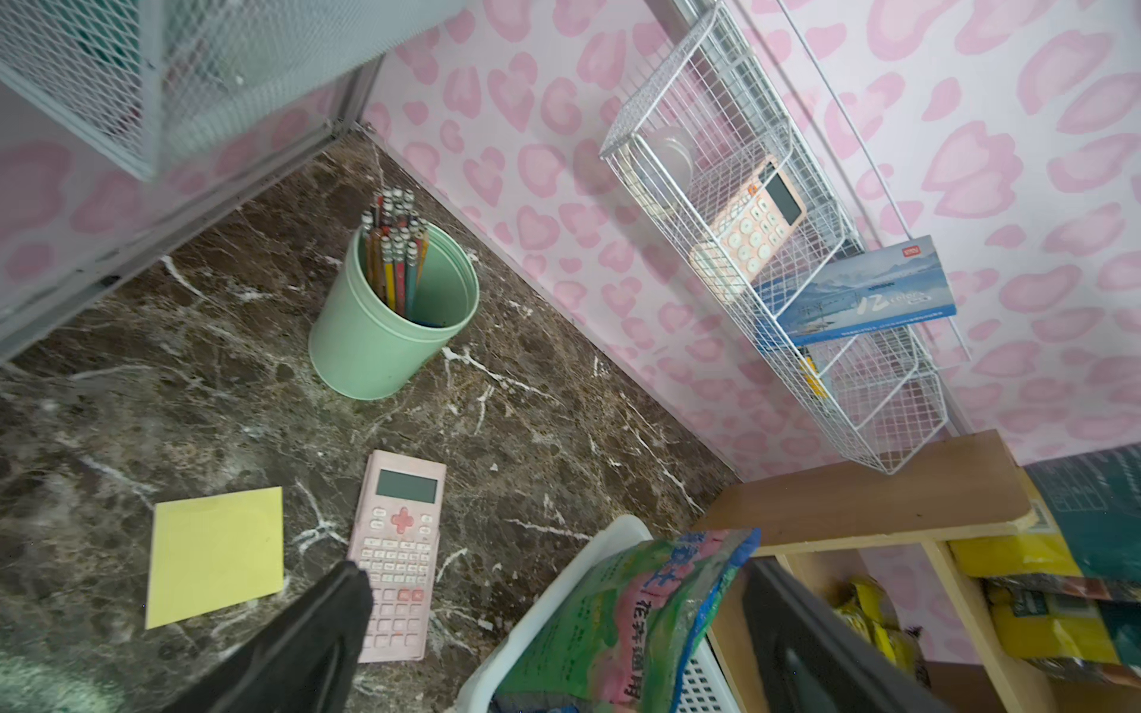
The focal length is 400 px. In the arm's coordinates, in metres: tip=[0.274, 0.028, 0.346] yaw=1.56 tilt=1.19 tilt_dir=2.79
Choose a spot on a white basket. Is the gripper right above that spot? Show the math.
White basket: pixel (624, 533)
Spot straight below the gripper: (285, 625)
Offset right in the picture: about 0.278 m
Offset up in the picture: about 0.081 m
Picture right, in the arm's axes = (cos(yaw), sin(yaw)) = (cos(1.56), sin(1.56)) = (0.011, 1.000)
Picture up, in the arm's axes = (-sin(yaw), cos(yaw)) = (-1.000, 0.011)
Move = offset right * picture right + offset up * picture up = 0.278 * (0.011, 1.000) + 0.081 * (-1.000, 0.011) = (-0.078, 0.279) m
New position = tip + move = (0.274, 0.028) + (-0.078, 0.279) = (0.196, 0.307) m
Length of the move = sqrt((-0.078)^2 + 0.279^2) = 0.290 m
Lined up (within 0.02 m)? 0.290 >= 0.02, so no
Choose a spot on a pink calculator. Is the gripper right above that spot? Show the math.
Pink calculator: pixel (394, 540)
Spot straight below the gripper: (285, 625)
Offset right in the picture: about 0.064 m
Offset up in the picture: about 0.063 m
Picture right, in the arm's axes = (cos(yaw), sin(yaw)) = (cos(1.56), sin(1.56)) = (0.011, 1.000)
Picture up, in the arm's axes = (-sin(yaw), cos(yaw)) = (-1.000, 0.011)
Move = offset right * picture right + offset up * picture up = 0.064 * (0.011, 1.000) + 0.063 * (-1.000, 0.011) = (-0.062, 0.065) m
New position = tip + move = (0.274, 0.028) + (-0.062, 0.065) = (0.212, 0.093) m
Length of the move = sqrt((-0.062)^2 + 0.065^2) = 0.090 m
Lined up (within 0.02 m)? 0.090 >= 0.02, so no
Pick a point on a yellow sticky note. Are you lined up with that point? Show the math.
Yellow sticky note: pixel (216, 538)
Spot straight below the gripper: (285, 625)
Offset right in the picture: about -0.065 m
Offset up in the picture: about 0.050 m
Picture right, in the arm's axes = (cos(yaw), sin(yaw)) = (cos(1.56), sin(1.56)) = (0.011, 1.000)
Picture up, in the arm's axes = (-sin(yaw), cos(yaw)) = (-1.000, 0.011)
Move = offset right * picture right + offset up * picture up = -0.065 * (0.011, 1.000) + 0.050 * (-1.000, 0.011) = (-0.051, -0.064) m
New position = tip + move = (0.274, 0.028) + (-0.051, -0.064) = (0.223, -0.036) m
Length of the move = sqrt((-0.051)^2 + (-0.064)^2) = 0.082 m
Lined up (within 0.02 m)? 0.082 >= 0.02, so no
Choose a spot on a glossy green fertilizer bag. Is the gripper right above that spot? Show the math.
Glossy green fertilizer bag: pixel (608, 655)
Spot straight below the gripper: (285, 625)
Offset right in the picture: about 0.180 m
Offset up in the picture: about -0.018 m
Picture right, in the arm's axes = (cos(yaw), sin(yaw)) = (cos(1.56), sin(1.56)) = (0.011, 1.000)
Picture up, in the arm's axes = (-sin(yaw), cos(yaw)) = (-1.000, 0.011)
Move = offset right * picture right + offset up * picture up = 0.180 * (0.011, 1.000) + (-0.018) * (-1.000, 0.011) = (0.020, 0.180) m
New position = tip + move = (0.274, 0.028) + (0.020, 0.180) = (0.294, 0.208) m
Length of the move = sqrt(0.020^2 + 0.180^2) = 0.181 m
Lined up (within 0.02 m)? 0.181 >= 0.02, so no
